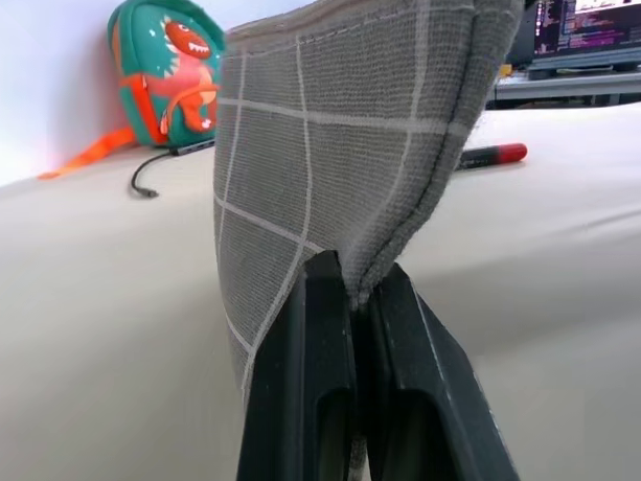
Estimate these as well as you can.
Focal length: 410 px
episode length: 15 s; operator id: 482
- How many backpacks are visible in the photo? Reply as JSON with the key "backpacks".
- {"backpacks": 1}
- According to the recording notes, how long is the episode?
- 15 seconds
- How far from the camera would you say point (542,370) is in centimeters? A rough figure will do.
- 15 cm.
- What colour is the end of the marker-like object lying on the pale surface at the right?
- Its end is red.
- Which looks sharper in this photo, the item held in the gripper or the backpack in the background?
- The item held in the gripper looks sharper, while the backpack is a little blurry.
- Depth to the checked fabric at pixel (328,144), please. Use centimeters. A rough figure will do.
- 11 cm.
